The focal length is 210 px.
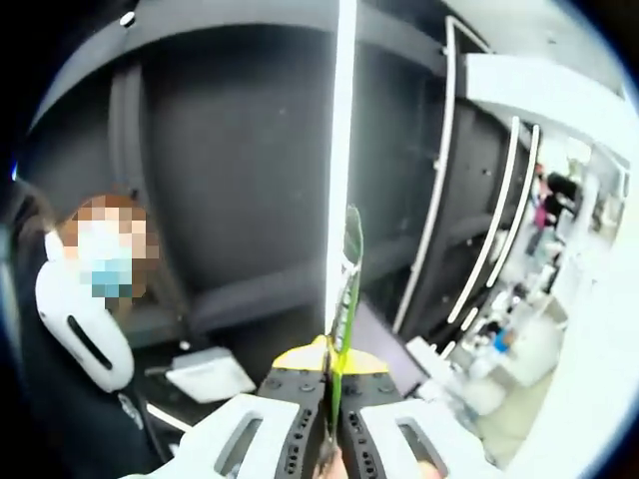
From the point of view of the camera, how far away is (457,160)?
8.125 ft

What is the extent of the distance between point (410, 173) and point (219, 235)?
8.092 ft

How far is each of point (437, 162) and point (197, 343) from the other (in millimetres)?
3760

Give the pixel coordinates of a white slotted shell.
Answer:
[85, 334]

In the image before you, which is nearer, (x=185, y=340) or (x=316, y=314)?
(x=185, y=340)

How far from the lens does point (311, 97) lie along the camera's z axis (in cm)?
167.2

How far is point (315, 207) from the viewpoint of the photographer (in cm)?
226.3

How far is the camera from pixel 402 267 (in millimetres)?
3220

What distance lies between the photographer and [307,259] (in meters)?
2.495

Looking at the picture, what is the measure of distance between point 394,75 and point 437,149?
1126 millimetres

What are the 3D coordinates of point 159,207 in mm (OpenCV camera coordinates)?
(-1590, -392, 1430)

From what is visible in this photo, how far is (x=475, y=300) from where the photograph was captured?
492.1 centimetres

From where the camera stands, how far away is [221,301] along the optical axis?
1.961m

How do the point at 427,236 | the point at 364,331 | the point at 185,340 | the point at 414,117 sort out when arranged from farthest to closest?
the point at 427,236 → the point at 414,117 → the point at 185,340 → the point at 364,331

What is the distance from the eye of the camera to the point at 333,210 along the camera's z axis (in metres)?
1.747

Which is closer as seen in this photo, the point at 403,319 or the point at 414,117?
the point at 414,117

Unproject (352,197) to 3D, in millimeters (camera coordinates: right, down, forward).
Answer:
(233, -607, 2387)

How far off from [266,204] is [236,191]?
334 millimetres
